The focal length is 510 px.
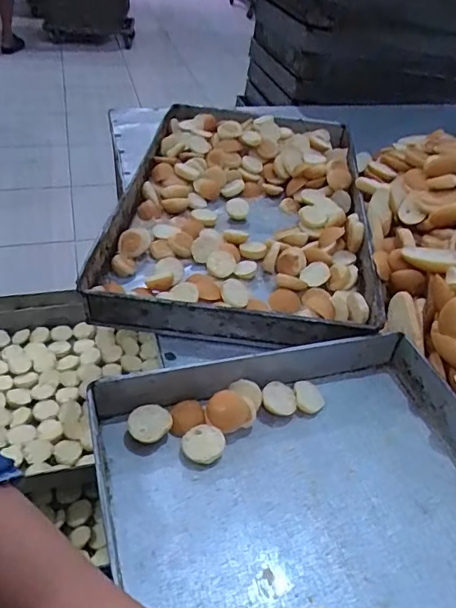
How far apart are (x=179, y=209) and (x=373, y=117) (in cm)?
58.5

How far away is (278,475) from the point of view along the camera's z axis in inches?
19.61

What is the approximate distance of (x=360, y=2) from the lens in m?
1.113

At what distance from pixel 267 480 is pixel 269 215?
0.465 metres

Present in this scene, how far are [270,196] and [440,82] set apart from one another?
29.15 inches

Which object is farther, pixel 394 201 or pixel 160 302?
pixel 394 201

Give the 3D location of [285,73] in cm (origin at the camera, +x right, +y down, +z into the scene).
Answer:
(14.7, -59.2, 129.9)

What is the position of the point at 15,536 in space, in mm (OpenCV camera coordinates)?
(-119, 130, 284)

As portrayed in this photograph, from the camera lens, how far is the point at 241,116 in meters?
1.015

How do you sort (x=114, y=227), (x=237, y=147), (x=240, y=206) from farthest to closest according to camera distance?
(x=237, y=147), (x=240, y=206), (x=114, y=227)

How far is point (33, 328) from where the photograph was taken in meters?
0.999

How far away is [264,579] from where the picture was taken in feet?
1.390

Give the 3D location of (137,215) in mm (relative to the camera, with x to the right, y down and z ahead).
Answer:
(-145, -140, 808)

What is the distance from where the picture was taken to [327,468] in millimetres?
506

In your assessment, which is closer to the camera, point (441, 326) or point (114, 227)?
point (441, 326)

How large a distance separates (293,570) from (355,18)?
3.803 feet

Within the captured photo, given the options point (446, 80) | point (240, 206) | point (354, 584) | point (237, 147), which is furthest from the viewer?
point (446, 80)

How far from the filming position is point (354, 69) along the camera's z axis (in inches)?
50.95

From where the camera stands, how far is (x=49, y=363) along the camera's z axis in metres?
0.951

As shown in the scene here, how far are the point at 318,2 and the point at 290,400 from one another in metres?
1.013

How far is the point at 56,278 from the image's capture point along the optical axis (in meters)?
1.787

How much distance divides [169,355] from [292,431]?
0.172m

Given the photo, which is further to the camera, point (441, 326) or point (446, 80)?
point (446, 80)
